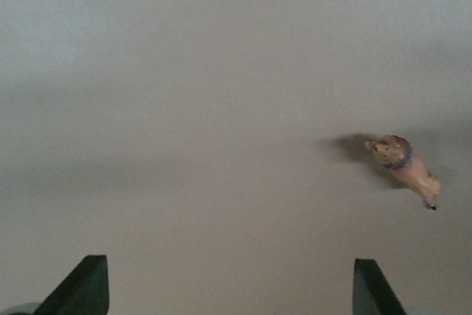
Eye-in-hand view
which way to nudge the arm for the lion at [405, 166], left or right Right.
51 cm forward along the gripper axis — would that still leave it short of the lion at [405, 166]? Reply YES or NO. NO.
